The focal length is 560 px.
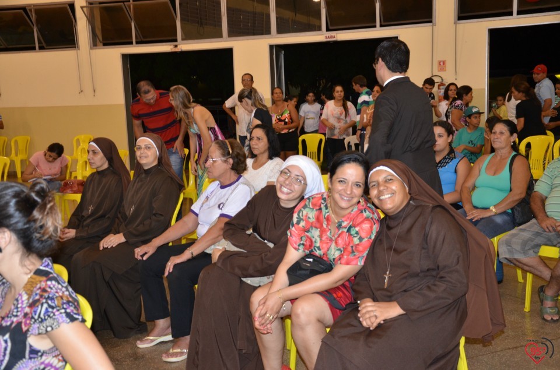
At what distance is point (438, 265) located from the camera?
7.86ft

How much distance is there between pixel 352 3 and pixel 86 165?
5.40 m

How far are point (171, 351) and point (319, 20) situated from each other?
25.7 ft

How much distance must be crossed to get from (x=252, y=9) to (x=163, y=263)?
775 cm

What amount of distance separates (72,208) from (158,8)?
15.6 ft

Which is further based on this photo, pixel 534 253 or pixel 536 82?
pixel 536 82

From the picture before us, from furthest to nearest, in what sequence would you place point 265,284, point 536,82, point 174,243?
point 536,82
point 174,243
point 265,284

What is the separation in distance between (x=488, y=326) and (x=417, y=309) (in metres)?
0.37

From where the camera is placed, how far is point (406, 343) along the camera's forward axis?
91.3 inches

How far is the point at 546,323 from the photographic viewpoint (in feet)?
11.7

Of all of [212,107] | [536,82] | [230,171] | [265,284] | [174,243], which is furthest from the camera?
[212,107]

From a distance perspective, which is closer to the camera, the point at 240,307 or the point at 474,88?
the point at 240,307

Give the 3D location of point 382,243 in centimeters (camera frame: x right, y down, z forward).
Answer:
(48, 27, 259)

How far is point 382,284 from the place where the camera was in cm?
255

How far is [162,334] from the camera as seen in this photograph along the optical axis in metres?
3.65

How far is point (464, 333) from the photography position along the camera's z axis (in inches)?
97.7

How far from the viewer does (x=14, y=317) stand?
1.53 m

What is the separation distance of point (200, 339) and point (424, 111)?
191 cm

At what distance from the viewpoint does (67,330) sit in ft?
4.83

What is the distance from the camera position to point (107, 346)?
11.8 feet

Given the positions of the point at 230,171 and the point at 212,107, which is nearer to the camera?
the point at 230,171

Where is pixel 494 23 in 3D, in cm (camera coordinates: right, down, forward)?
(350, -264, 908)

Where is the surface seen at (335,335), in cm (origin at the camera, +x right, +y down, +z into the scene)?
(24, 65, 239)
